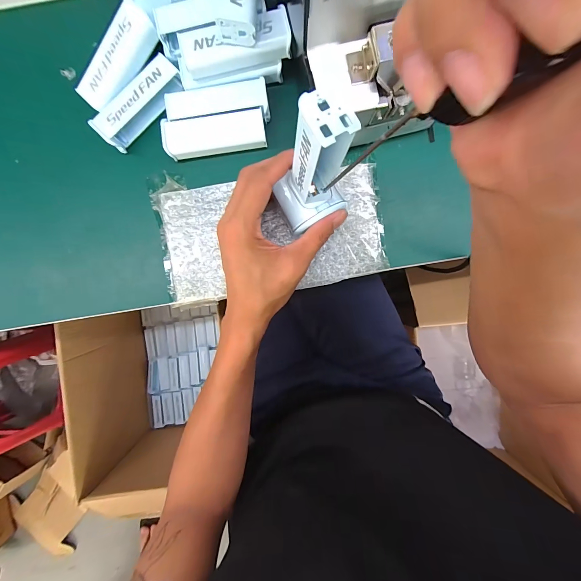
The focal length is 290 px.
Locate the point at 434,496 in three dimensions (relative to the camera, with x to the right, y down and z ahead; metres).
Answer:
(0.115, 0.163, 0.248)

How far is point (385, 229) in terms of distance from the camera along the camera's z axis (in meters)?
0.308

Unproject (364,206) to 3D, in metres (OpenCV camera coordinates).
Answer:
(0.078, -0.090, 0.306)

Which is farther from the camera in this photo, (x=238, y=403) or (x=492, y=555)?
(x=238, y=403)

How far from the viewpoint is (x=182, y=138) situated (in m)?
0.289

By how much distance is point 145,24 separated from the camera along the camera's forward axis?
25.5 centimetres

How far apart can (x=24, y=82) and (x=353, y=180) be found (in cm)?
76.0

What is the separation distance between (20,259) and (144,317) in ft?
1.170

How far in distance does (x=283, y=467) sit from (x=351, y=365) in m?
0.157

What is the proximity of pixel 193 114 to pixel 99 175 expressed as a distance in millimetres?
668

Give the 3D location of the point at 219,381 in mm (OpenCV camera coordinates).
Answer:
(-69, 87, 295)

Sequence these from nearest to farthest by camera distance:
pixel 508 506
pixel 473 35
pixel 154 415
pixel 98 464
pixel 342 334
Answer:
1. pixel 473 35
2. pixel 508 506
3. pixel 342 334
4. pixel 98 464
5. pixel 154 415

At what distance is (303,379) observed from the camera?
46.1cm

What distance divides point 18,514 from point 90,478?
27.38 inches

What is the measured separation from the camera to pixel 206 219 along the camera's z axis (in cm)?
30.9

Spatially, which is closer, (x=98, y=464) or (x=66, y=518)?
(x=98, y=464)

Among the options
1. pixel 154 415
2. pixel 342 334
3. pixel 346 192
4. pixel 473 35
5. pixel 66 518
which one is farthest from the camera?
pixel 66 518

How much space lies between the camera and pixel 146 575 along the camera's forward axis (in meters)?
0.264

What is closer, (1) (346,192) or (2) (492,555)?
(2) (492,555)

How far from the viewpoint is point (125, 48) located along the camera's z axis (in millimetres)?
264

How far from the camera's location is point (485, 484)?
24.0 cm

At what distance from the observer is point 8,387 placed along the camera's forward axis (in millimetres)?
1103

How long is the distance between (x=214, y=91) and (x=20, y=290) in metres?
0.732
